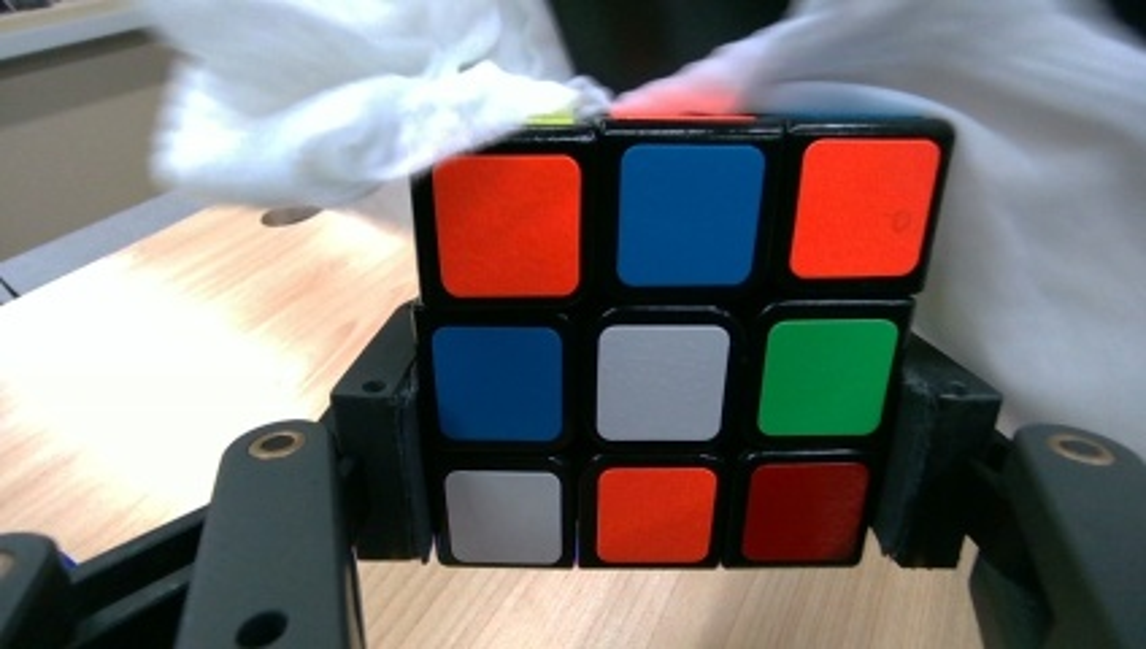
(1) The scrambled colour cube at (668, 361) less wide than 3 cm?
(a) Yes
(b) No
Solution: (b) No
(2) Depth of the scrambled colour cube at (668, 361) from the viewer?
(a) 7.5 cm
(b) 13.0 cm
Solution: (a) 7.5 cm
